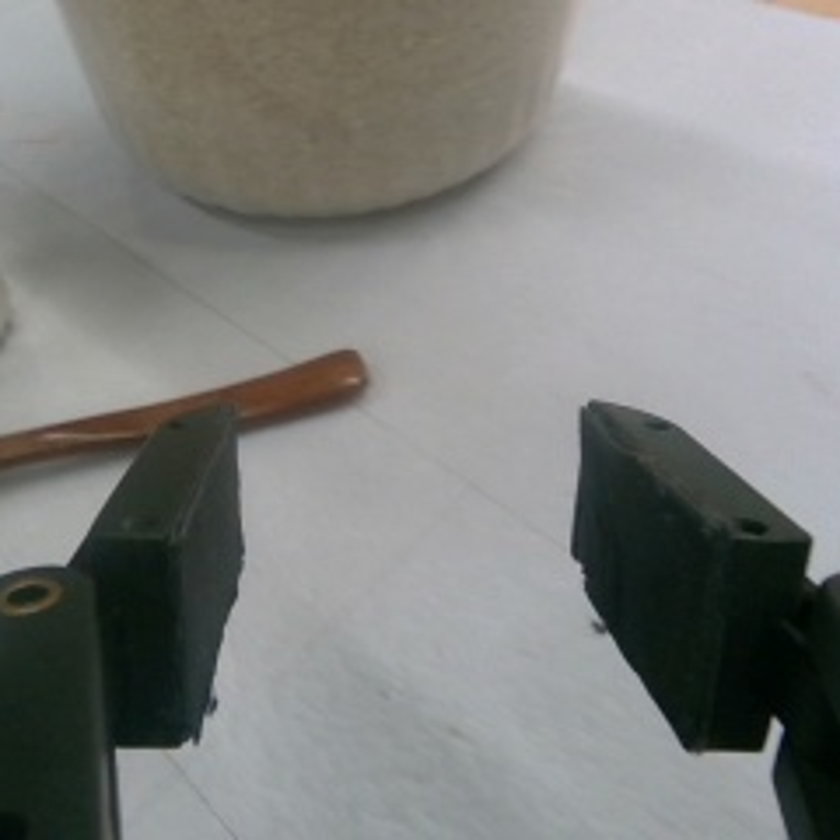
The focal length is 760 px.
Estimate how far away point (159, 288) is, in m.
0.25
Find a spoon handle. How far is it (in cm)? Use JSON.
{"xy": [323, 379], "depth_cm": 21.0}
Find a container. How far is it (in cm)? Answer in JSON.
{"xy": [299, 106], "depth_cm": 21.1}
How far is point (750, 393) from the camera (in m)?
0.20
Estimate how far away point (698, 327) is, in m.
0.22
